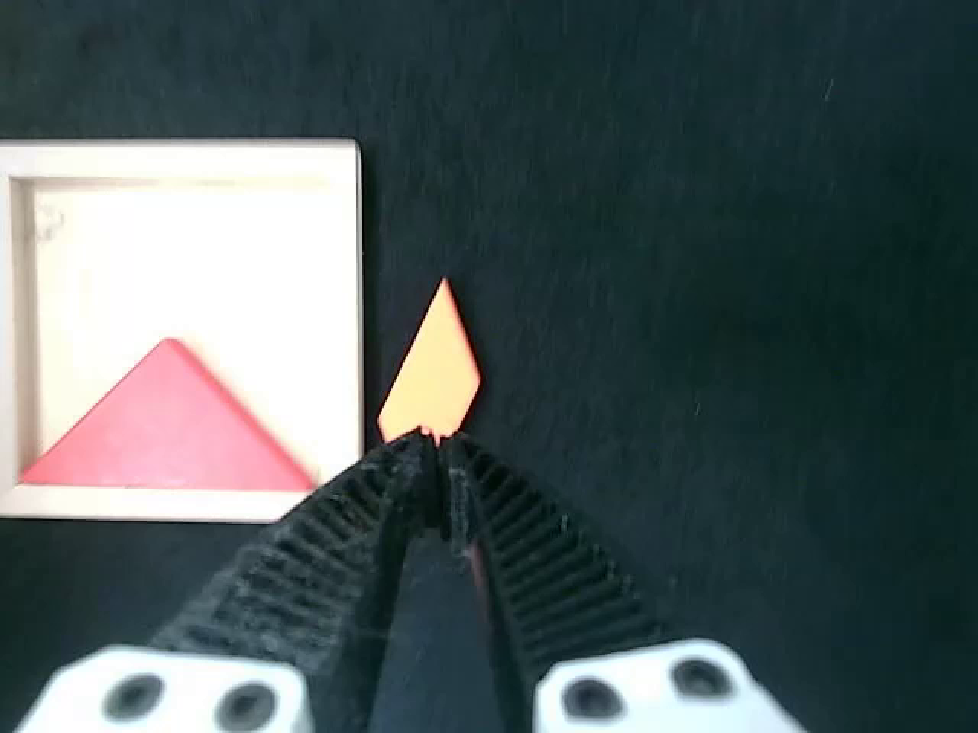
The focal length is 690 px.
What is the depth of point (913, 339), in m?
0.229
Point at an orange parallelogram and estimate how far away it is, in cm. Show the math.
Position in the image: (433, 371)
Opposite edges: (407, 355), (477, 388)
Size in the image = sqrt((477 - 407)^2 + (388 - 355)^2) = 77 px
Physical size: about 2.5 cm
Depth = focal length * physical size / size in the image = 690 * 2.5 / 77 = 22.4 cm
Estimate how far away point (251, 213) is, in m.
0.227
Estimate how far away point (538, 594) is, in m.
0.091
